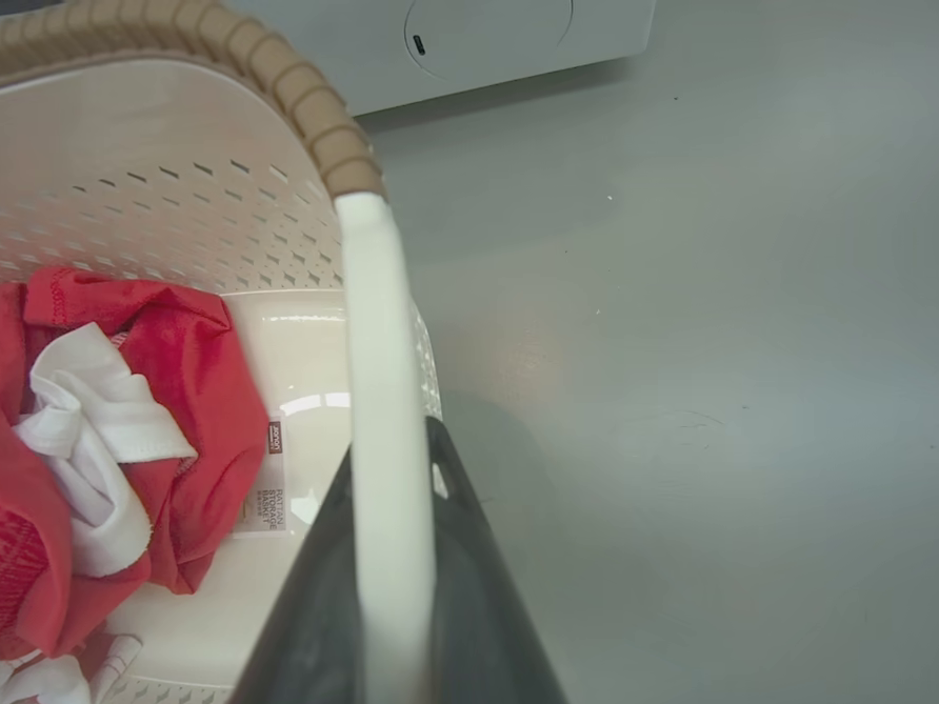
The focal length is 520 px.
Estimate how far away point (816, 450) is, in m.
0.313
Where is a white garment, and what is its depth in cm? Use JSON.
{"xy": [97, 424], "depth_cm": 19.1}
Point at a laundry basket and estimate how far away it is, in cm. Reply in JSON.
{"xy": [115, 138], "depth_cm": 14.4}
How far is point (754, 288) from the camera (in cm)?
33.6
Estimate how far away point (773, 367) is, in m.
0.327
